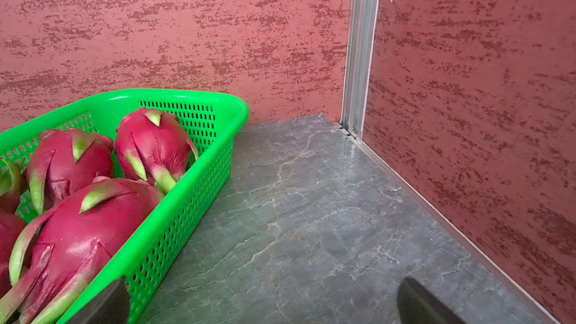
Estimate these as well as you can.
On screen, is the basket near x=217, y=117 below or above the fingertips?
The basket near x=217, y=117 appears above the fingertips in the photo.

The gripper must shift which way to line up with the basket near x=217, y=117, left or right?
That's left.

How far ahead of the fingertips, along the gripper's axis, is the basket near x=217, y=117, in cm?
29.7 centimetres in the pointing direction.

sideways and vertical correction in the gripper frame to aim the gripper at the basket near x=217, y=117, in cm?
The gripper should go 6.7 centimetres to the left and 5.3 centimetres down.

